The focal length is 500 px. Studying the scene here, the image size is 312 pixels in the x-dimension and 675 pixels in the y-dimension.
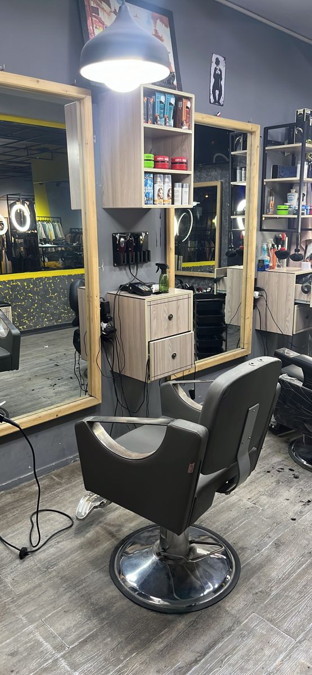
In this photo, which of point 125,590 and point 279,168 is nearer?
point 125,590

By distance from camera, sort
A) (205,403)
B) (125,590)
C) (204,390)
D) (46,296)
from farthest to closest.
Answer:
(204,390) > (46,296) > (125,590) > (205,403)

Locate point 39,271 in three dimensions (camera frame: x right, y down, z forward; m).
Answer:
(-0.65, -0.36, 2.78)

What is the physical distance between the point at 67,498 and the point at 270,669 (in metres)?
1.39

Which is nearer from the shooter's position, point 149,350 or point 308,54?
point 149,350

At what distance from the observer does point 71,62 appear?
2.67 m

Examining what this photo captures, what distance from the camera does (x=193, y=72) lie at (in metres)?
3.33

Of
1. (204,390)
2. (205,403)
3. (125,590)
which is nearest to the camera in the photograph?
(205,403)

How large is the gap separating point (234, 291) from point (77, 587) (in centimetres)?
263

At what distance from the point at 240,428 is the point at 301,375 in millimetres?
1578

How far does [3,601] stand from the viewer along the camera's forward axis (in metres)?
2.04

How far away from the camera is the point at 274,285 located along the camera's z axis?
418 centimetres

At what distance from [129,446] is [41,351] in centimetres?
99

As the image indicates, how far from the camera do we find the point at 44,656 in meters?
1.79

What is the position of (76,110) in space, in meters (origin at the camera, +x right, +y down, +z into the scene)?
(-0.43, -1.23, 2.73)

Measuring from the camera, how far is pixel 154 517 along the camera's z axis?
1.87m

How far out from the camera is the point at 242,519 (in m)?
2.58

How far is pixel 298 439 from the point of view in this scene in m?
3.50

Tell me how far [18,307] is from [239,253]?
6.64 ft

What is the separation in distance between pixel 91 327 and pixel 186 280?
0.86m

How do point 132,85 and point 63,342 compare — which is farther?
point 63,342

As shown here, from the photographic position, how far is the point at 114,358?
3186 millimetres

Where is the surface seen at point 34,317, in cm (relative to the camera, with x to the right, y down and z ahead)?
(-68, -11, 281)
